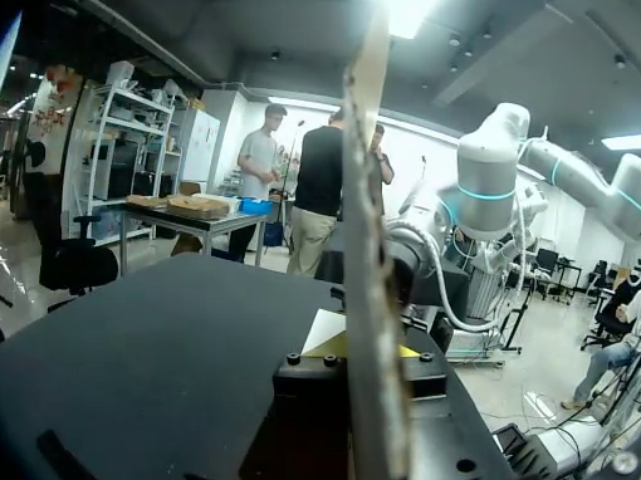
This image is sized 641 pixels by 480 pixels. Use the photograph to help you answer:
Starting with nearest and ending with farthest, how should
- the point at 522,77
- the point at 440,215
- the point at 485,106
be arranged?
the point at 440,215
the point at 522,77
the point at 485,106

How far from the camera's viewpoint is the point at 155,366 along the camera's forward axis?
27.8 cm

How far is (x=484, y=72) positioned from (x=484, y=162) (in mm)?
3206

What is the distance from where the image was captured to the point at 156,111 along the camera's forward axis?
8.468ft

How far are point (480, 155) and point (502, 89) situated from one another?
13.500ft

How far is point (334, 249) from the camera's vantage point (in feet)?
3.95

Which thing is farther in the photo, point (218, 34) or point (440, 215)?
point (218, 34)

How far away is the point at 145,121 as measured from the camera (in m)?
2.48

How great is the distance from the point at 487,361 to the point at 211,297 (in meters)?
1.86

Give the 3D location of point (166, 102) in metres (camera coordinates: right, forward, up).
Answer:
(-2.020, 2.608, 1.698)

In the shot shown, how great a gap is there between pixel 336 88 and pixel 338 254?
3.85 metres

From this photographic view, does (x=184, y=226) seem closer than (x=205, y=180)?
Yes

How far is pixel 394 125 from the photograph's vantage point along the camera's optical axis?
13.060 ft

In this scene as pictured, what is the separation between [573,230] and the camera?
3.34 metres

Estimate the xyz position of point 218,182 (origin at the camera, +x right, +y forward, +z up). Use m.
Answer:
(-1.728, 4.124, 0.935)

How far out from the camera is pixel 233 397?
0.886 ft

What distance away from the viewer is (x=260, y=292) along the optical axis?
23.57 inches

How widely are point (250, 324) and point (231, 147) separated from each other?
444.8 cm

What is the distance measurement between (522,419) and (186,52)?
5.22 metres

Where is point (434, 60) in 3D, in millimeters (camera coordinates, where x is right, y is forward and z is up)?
(1528, 2904, 2600)

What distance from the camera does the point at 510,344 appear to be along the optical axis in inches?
72.04

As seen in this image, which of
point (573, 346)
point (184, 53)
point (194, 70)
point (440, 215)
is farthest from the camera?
point (194, 70)

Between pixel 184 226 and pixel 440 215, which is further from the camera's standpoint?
pixel 184 226
